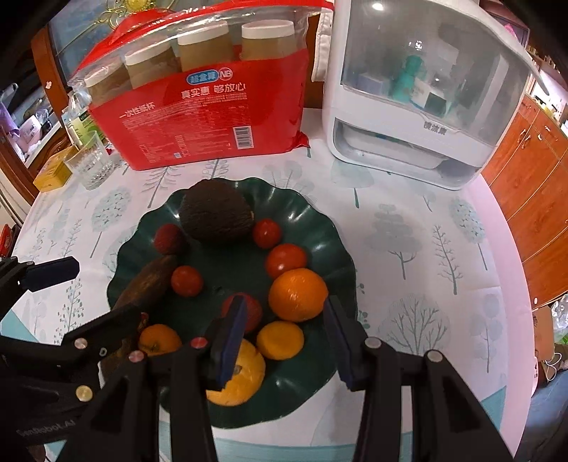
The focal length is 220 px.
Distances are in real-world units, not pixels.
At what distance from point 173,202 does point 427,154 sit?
330 mm

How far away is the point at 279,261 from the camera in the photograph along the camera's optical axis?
0.181 metres

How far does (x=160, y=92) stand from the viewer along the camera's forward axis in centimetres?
16.6

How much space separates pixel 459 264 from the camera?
210 mm

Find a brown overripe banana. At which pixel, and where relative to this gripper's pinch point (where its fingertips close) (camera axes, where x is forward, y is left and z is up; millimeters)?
(149, 283), offset (35, 122, 2)

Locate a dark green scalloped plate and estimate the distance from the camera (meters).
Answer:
(320, 227), 0.206 meters

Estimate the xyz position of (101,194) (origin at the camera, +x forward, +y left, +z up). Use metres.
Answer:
(0.267, 0.316, 0.086)

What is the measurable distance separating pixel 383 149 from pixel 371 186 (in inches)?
2.28

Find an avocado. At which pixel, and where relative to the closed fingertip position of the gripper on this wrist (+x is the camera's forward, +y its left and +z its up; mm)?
(215, 211), offset (49, 61, 64)

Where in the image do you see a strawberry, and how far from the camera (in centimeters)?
(169, 238), 19.1 centimeters

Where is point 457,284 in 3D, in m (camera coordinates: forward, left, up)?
(0.198, -0.209, -0.048)

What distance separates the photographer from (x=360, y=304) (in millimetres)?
192

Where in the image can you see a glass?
(91,162)

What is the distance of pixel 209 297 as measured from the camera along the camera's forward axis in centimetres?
18.9

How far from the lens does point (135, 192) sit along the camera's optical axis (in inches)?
10.42

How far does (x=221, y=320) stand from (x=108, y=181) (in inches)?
14.64

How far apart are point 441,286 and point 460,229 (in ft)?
0.349

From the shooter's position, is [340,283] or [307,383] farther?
[340,283]

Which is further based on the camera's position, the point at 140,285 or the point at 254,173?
the point at 254,173

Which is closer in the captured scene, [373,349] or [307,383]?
[373,349]

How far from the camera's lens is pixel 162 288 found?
174mm

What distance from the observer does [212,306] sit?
0.185 metres

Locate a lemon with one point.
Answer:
(238, 377)
